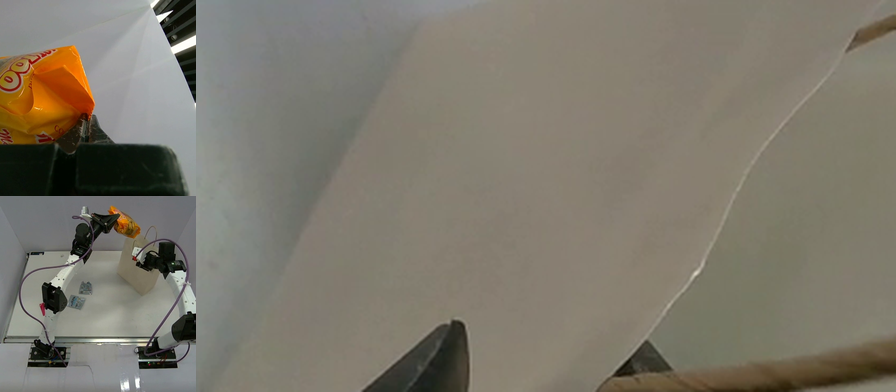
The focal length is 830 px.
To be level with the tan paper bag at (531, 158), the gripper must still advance 10.5 cm.
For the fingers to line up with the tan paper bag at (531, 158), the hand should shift 0.7 cm left.
